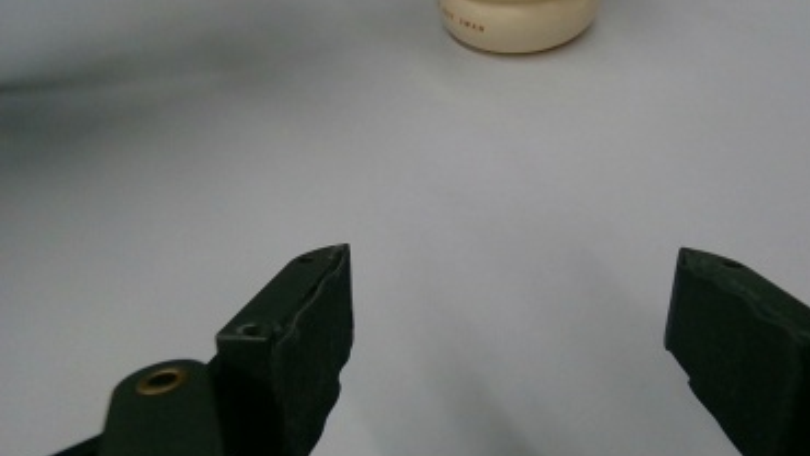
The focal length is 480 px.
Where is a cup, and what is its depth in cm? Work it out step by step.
Position in the image: (519, 9)
Edges: (443, 15), (594, 15)
Apparent size = 594 - 443 = 151 px
Real size ≈ 9.2 cm
Distance = focal length * real size / apparent size = 480 * 9.2 / 151 = 29.2 cm
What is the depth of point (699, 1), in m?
0.32
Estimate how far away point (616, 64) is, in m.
0.28
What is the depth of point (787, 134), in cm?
23.3
